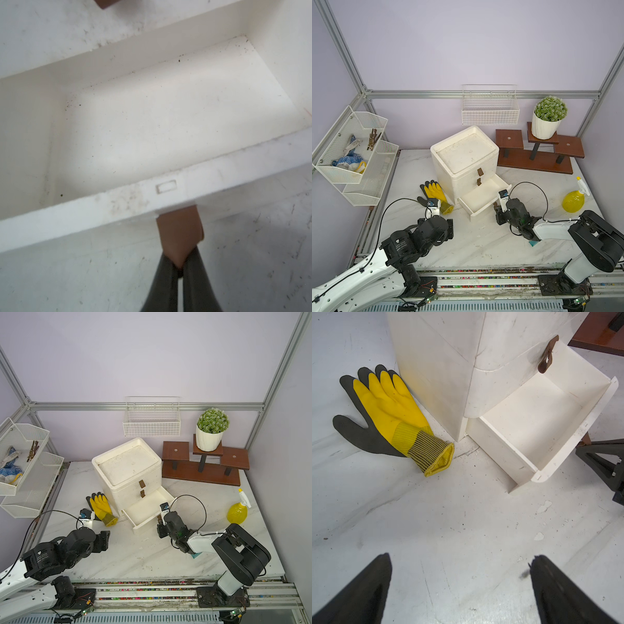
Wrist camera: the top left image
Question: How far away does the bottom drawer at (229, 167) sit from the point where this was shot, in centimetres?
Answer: 7.2 cm

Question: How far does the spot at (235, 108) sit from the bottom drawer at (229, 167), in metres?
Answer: 0.100 m

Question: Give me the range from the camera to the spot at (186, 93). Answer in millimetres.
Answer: 173 mm

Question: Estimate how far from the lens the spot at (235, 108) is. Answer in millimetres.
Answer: 151 mm

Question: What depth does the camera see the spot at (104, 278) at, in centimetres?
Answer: 14.2 cm

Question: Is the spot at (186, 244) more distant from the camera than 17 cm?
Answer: No

